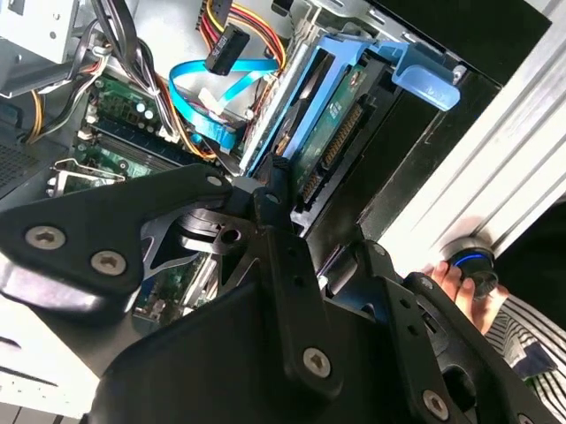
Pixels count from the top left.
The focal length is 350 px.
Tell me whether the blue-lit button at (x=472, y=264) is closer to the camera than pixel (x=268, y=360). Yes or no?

no

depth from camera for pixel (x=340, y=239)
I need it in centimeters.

Looks like 13.2 centimeters.

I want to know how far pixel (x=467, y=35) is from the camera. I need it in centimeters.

Somewhere near 17.4 centimeters.

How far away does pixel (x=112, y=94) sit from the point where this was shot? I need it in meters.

0.335 meters or so.

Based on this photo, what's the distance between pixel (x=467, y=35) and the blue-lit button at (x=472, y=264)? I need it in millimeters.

Estimated: 337 millimeters.

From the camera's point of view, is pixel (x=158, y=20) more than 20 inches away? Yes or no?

no

